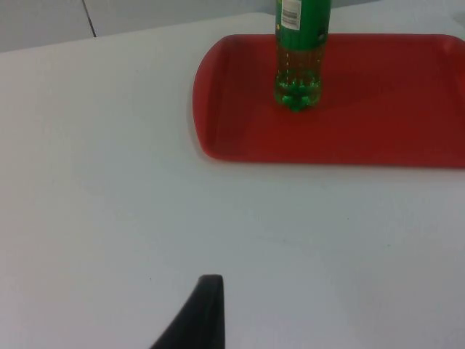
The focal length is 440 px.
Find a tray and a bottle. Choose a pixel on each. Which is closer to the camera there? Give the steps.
Tray: at (391, 107), depth ≈ 57.4 cm
Bottle: at (302, 19), depth ≈ 47.7 cm
Depths: 47.7 < 57.4
Closer to the camera: bottle
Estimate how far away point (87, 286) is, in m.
0.434
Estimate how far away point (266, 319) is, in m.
0.405
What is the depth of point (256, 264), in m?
0.441
